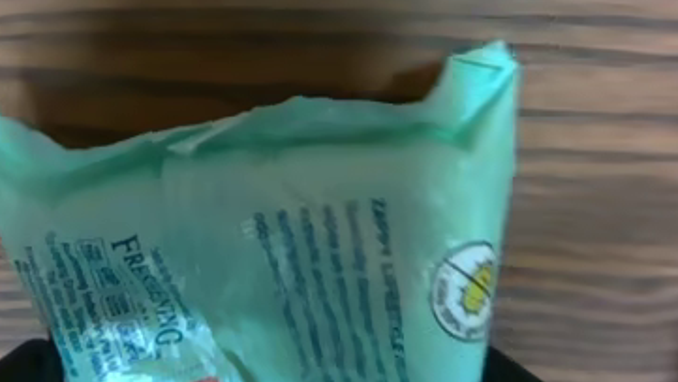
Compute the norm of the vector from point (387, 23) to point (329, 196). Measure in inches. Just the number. 1.4
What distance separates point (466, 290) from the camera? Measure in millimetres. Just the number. 81
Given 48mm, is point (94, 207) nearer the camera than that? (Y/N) N
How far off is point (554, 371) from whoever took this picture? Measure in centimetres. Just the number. 12.2
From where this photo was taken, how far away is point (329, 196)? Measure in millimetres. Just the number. 79
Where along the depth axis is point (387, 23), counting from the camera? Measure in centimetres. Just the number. 9.9
